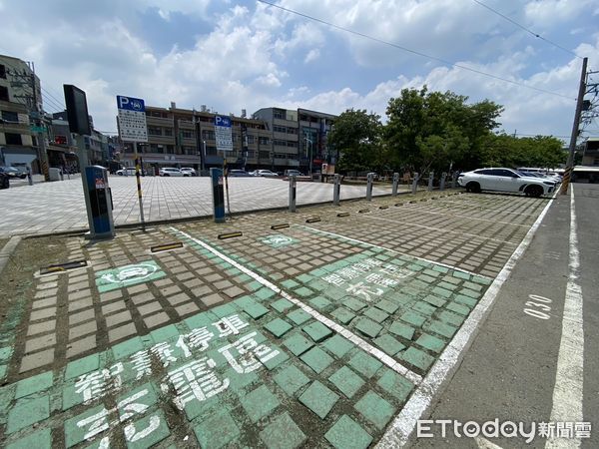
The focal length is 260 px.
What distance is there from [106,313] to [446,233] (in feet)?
22.5

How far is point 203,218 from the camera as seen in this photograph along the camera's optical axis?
7586 millimetres

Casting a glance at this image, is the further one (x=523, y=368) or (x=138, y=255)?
(x=138, y=255)

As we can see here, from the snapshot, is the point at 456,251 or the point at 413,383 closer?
the point at 413,383

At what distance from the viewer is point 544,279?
3.88 m

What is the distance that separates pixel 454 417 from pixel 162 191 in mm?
15602

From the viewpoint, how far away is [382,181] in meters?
28.8

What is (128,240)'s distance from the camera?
208 inches

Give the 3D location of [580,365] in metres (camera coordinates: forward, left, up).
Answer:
(2.17, -2.35, -1.18)

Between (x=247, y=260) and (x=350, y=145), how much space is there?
27819 millimetres

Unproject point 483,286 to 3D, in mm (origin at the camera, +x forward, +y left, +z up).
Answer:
(3600, -2548, -863)

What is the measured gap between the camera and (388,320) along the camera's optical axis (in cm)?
273

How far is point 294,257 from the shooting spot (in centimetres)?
444

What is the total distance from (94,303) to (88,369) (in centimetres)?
116

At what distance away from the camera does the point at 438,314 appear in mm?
2885

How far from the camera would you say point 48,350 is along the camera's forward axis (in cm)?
221

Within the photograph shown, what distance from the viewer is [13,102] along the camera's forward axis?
31.8 m

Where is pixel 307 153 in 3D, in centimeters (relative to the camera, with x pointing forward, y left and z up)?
(5431, -177, 1490)

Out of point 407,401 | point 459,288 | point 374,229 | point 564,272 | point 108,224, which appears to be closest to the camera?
point 407,401

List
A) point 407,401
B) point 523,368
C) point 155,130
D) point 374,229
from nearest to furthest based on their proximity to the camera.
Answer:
1. point 407,401
2. point 523,368
3. point 374,229
4. point 155,130

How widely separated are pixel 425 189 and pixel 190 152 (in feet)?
126

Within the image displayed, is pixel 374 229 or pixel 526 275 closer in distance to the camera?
pixel 526 275

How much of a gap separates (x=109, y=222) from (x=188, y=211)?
10.1 ft
